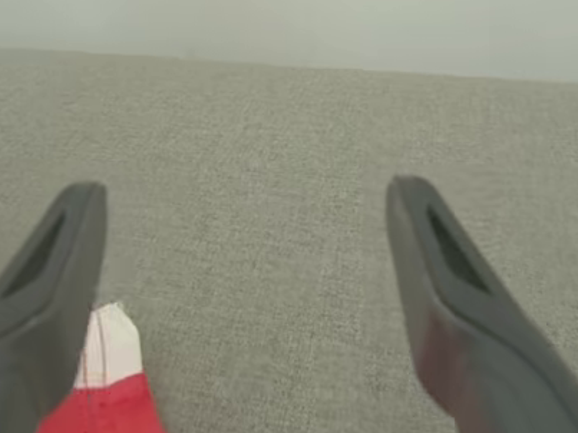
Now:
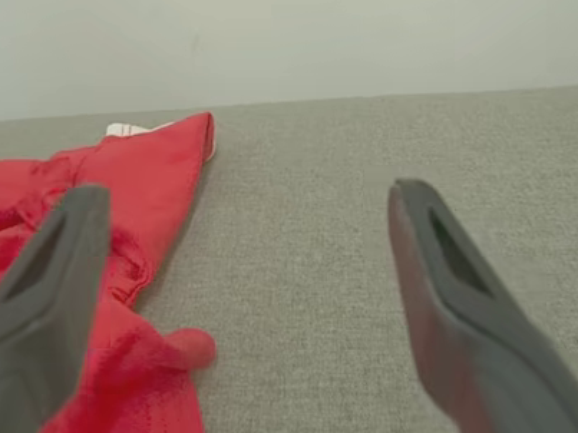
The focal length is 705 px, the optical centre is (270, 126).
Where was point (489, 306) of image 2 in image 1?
on the gripper
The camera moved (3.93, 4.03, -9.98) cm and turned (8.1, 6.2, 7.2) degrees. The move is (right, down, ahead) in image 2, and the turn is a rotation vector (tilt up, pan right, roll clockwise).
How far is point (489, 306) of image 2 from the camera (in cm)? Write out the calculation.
In image 1: it moves with the camera, so can't triangulate
Depth ~ 8.4 cm
